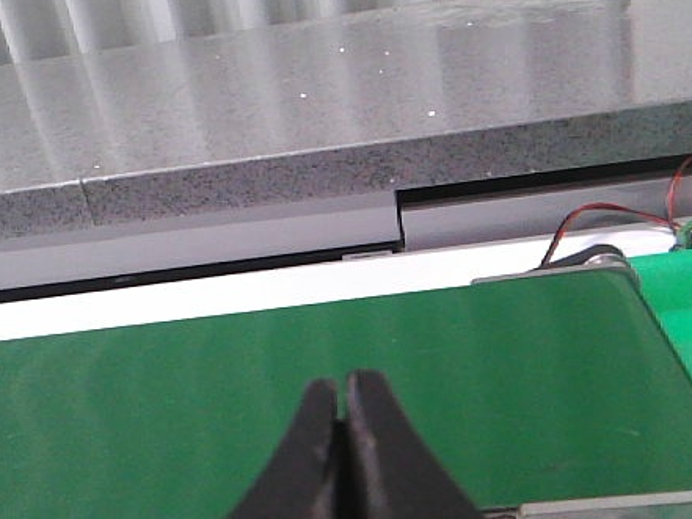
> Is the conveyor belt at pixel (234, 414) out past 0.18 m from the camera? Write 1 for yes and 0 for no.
1
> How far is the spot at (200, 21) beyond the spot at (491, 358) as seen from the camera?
0.694 m
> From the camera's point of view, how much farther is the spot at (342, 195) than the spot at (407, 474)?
0.472 m
